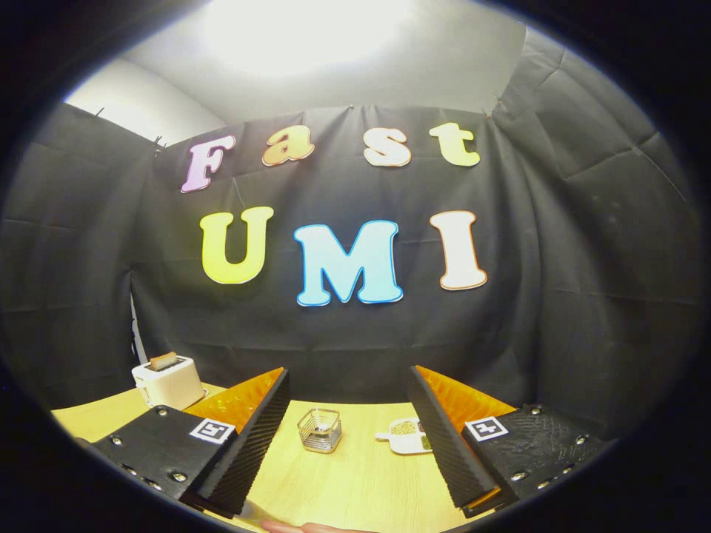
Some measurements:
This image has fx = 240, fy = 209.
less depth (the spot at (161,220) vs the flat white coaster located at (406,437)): flat white coaster located at (406,437)
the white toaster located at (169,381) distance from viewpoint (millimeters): 431
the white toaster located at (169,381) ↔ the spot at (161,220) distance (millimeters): 795
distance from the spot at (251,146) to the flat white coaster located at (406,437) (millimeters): 1253
